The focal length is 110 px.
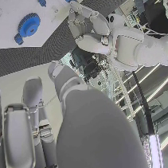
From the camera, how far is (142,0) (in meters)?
1.607

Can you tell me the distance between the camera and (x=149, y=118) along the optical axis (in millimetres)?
624

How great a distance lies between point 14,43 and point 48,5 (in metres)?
0.130

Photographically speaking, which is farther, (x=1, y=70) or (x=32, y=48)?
(x=32, y=48)

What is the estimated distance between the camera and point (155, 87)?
9.085ft

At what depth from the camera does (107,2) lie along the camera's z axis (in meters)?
0.478

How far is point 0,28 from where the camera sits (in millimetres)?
178

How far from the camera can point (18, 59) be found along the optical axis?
0.353m

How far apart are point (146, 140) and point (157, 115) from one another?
2.457m

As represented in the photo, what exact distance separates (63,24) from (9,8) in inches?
10.15

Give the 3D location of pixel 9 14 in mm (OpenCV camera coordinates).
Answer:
(-145, -123, 170)

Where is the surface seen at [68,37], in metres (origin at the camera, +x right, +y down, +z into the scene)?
(-0.079, -0.210, 0.576)

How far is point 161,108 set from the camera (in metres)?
2.427

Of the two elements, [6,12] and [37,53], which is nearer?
[6,12]

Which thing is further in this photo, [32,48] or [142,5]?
[142,5]

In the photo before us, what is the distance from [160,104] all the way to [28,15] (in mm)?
3320
